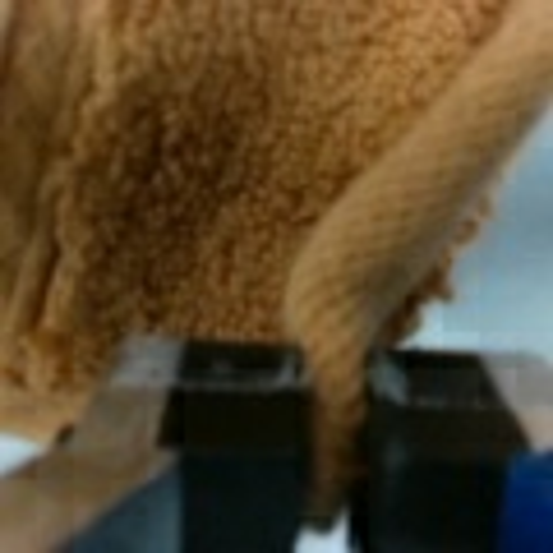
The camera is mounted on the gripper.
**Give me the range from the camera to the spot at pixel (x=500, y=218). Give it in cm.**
11.8 centimeters

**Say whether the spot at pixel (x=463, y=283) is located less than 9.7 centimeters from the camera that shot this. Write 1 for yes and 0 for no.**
0

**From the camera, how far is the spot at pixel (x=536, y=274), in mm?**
122 millimeters

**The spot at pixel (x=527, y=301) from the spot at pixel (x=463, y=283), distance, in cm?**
1.2 centimeters

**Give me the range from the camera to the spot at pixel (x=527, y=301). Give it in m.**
0.124 meters

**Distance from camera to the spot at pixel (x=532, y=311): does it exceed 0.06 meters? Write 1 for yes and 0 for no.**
1

